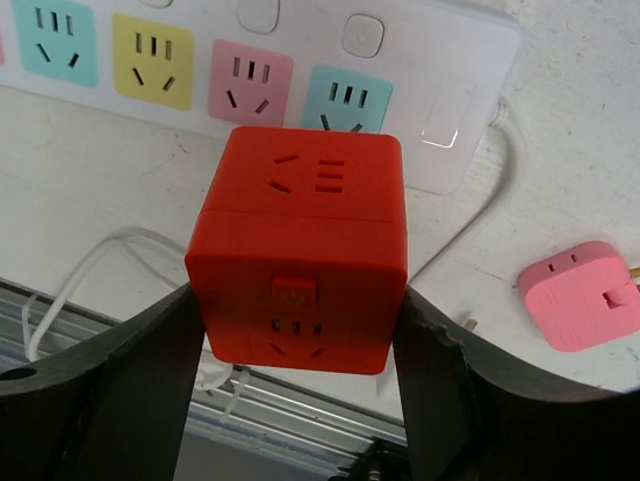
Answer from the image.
[request] How far back from the lens is the spot at x=51, y=192? Tell me briefly.
[reply] 10.8 inches, roughly.
[request] How far back from the lens is the strip at x=237, y=37? Tell me briefly.
[reply] 7.2 inches, roughly.
[request] How far back from the lens is the red cube at x=299, y=252? Tell me briefly.
[reply] 4.6 inches, roughly.
[request] How far back from the lens is the spot at x=448, y=343? Tell me briefly.
[reply] 3.7 inches, roughly.
